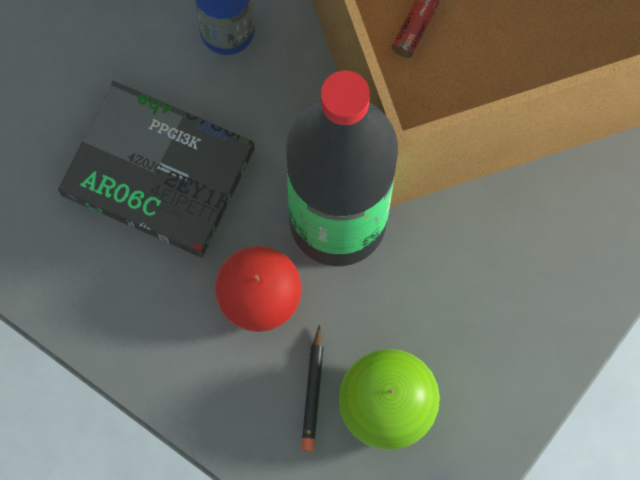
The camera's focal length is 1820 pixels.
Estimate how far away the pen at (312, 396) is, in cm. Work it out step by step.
Real span ≈ 9.7 cm
Edge pixels: (307, 451), (319, 325)
Span in pixels = sqrt((319 - 307)^2 + (451 - 325)^2) = 127 px
Distance = focal length * real span / span in pixels = 1820 * 9.7 / 127 = 139.0 cm
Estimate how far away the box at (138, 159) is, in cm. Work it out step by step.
Real span ≈ 12.3 cm
Edge pixels: (84, 136), (229, 200)
Span in pixels = sqrt((229 - 84)^2 + (200 - 136)^2) = 158 px
Distance = focal length * real span / span in pixels = 1820 * 12.3 / 158 = 141.7 cm
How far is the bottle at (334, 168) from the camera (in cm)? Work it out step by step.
Real span ≈ 7.3 cm
Edge pixels: (287, 168), (395, 168)
Span in pixels = 395 - 287 = 108 px
Distance = focal length * real span / span in pixels = 1820 * 7.3 / 108 = 123.0 cm
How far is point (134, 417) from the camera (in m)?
1.38
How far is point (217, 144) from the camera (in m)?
1.41
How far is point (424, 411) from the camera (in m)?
1.32
